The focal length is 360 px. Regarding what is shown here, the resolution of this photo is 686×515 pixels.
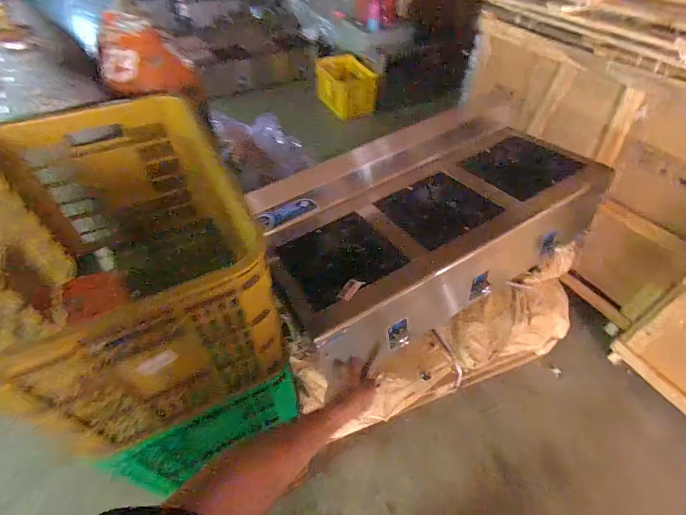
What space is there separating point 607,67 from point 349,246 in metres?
1.161

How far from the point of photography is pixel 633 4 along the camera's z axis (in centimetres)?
108.1

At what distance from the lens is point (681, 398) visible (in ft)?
4.676

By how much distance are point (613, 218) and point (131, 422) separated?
1.889m

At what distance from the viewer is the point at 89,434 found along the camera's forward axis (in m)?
0.528

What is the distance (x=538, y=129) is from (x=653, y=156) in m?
0.442

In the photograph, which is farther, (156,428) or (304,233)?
(304,233)

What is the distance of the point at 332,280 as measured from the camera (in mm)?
1191

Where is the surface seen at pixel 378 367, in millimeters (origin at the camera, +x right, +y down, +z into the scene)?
(112, 345, 1133)

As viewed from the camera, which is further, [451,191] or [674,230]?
[674,230]

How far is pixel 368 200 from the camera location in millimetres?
1284

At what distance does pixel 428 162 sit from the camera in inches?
52.08

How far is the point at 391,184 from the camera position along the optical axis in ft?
4.368

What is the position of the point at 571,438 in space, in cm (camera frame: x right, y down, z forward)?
(90.4, 71.3, 142.3)

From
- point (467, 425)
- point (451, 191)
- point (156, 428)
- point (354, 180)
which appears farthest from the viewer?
point (467, 425)

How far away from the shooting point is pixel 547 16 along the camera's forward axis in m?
1.310

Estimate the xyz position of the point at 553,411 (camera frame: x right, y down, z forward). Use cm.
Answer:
(85.1, 62.2, 145.4)

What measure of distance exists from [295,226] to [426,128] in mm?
657

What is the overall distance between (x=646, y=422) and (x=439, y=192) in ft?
4.704

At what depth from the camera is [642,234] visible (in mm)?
1502

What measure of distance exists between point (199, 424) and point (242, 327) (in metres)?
0.272

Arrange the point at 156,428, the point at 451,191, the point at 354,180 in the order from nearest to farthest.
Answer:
1. the point at 156,428
2. the point at 451,191
3. the point at 354,180

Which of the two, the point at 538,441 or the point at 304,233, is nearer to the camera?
the point at 304,233
